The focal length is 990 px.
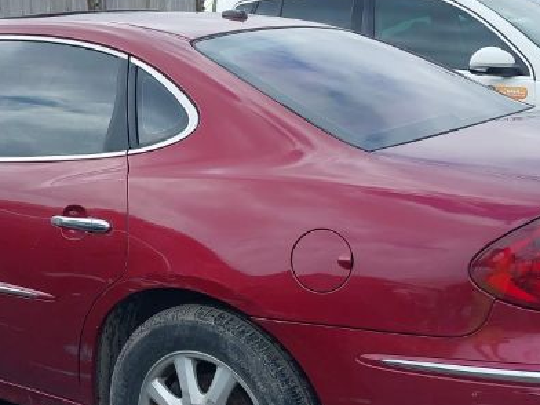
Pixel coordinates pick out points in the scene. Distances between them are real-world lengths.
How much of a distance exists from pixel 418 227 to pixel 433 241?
0.19 feet

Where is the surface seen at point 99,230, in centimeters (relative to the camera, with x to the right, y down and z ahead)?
(-53, 9, 309)

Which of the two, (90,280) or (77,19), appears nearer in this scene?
(90,280)

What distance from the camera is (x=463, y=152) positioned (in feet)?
9.84

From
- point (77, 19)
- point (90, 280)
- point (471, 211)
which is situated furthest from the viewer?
point (77, 19)

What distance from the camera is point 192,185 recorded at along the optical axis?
2.98m

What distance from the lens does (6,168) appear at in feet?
11.2

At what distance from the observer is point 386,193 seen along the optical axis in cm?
273

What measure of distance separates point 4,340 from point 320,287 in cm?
131

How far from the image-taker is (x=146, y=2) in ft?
50.0

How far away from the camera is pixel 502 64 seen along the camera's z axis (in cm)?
603

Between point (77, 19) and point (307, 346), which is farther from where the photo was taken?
point (77, 19)

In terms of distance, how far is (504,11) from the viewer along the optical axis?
266 inches

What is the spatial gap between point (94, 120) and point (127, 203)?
0.42 m

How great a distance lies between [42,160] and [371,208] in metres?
1.24

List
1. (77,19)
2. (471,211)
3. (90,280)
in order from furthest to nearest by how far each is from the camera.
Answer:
(77,19)
(90,280)
(471,211)

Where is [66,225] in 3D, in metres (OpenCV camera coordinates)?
(-0.65, 0.07, 3.15)

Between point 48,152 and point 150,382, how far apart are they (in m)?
0.89

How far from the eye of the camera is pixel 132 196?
306cm

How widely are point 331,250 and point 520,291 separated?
49cm

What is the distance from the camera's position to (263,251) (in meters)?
2.78

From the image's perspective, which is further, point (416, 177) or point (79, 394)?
point (79, 394)

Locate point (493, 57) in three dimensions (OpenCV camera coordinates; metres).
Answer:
(1.33, -0.87, 6.05)
